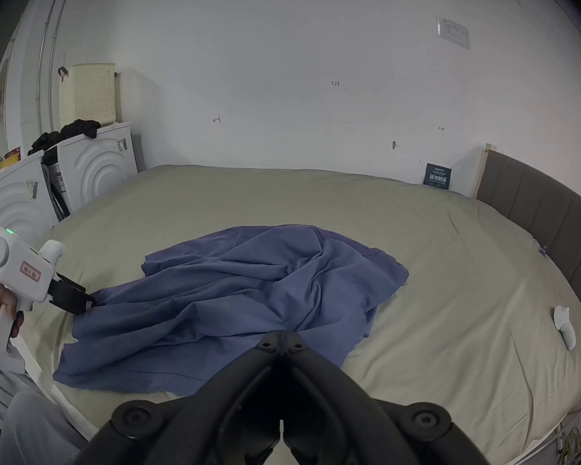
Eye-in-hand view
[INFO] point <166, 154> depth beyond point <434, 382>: 100 cm
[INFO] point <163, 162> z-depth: 121 cm
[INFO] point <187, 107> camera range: 102 cm
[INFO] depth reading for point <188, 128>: 109 cm
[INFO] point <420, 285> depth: 35 cm
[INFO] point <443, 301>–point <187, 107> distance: 144 cm
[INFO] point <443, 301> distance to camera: 31 cm
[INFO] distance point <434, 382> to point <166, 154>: 160 cm
